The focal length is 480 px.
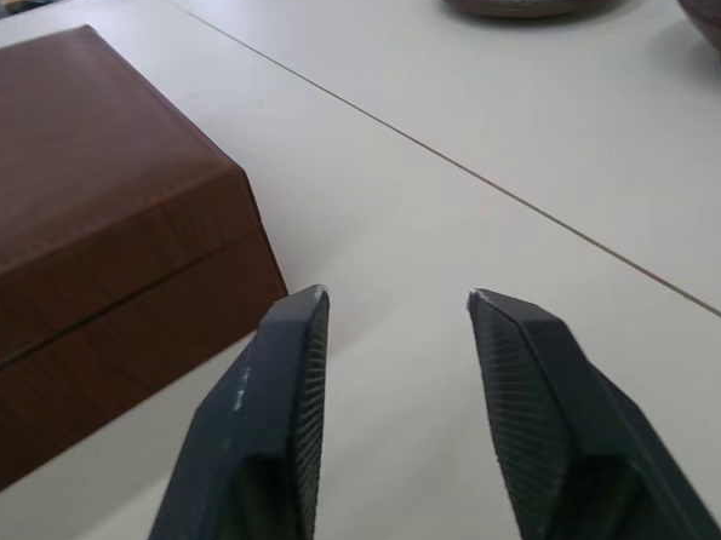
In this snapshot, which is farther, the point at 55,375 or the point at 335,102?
the point at 335,102

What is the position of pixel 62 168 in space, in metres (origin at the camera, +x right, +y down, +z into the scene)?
(-0.109, -0.037, 0.171)

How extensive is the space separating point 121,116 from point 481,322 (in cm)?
17.8

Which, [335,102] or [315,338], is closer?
[315,338]

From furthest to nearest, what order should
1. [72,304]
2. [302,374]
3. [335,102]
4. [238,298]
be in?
[335,102], [238,298], [72,304], [302,374]

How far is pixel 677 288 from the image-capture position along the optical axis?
19.1 centimetres

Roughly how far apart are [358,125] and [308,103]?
0.05m

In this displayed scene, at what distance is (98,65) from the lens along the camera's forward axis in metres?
0.24

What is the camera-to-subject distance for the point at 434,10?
15.98 inches

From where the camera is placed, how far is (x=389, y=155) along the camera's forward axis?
28.3cm

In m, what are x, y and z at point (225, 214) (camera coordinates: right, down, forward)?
(-0.048, -0.020, 0.171)

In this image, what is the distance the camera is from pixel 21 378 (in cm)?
16.1

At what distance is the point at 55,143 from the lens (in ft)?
0.61

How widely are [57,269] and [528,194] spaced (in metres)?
0.21

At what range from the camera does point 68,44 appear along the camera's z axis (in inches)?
10.87

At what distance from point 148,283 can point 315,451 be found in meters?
0.12

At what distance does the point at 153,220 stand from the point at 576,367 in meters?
0.14

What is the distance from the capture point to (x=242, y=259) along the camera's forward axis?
0.614ft

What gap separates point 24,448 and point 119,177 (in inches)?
4.26

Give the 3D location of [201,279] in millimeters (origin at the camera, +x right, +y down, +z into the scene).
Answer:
(-60, 3, 181)

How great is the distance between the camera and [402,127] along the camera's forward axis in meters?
0.30

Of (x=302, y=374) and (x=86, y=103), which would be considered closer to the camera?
(x=302, y=374)

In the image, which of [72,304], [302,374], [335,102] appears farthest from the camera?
[335,102]
